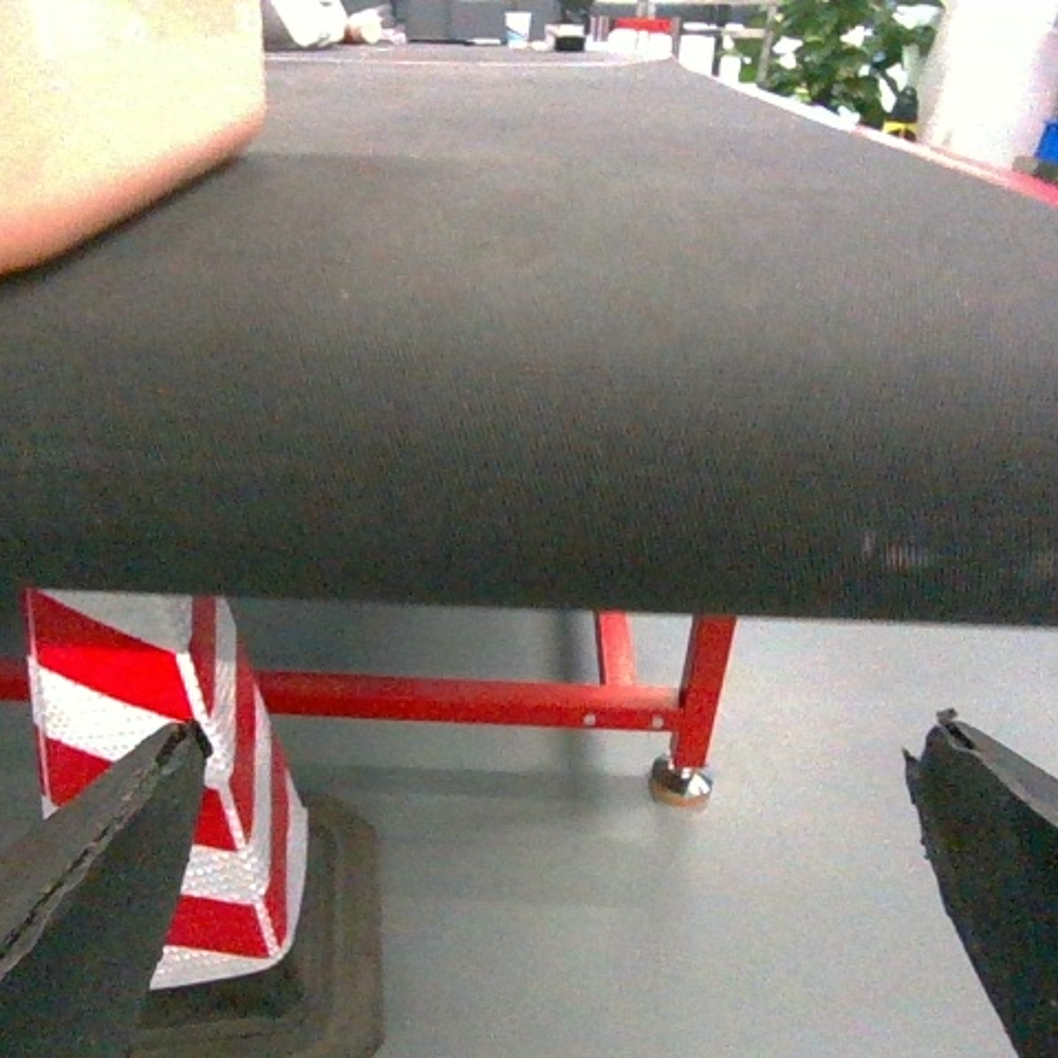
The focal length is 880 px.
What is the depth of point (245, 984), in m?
0.797
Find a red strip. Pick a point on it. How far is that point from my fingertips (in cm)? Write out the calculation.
Where the fingertips would meet: at (552, 747), depth ≈ 10.1 cm
Red strip: at (78, 649), depth ≈ 64.1 cm
Ahead = object depth − fingertip depth = 64.1 − 10.1 = 54.0 cm
Right of the fingertips ≈ -29.8 cm
Down from the fingertips ≈ 5.1 cm
Distance = √(ahead² + right² + down²) = √(54.0² + (-29.8)² + 5.1²) = 61.9 cm
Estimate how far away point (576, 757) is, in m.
1.172
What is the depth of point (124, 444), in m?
0.219
